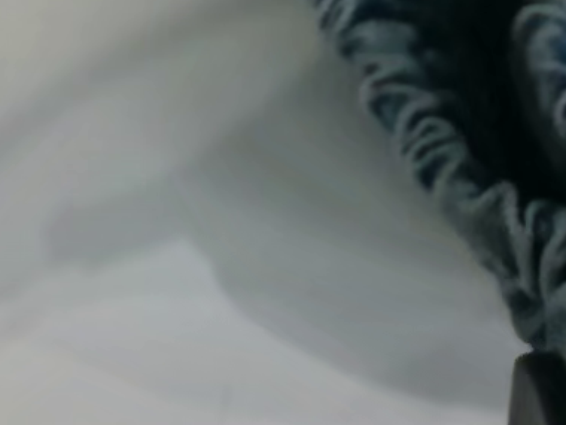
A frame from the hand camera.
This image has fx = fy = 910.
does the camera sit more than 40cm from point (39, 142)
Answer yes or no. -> No
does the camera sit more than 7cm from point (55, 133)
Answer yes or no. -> Yes
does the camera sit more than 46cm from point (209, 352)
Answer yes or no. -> No
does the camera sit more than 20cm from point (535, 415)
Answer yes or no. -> No
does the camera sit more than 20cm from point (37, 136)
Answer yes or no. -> No
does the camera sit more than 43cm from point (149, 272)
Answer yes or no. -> No
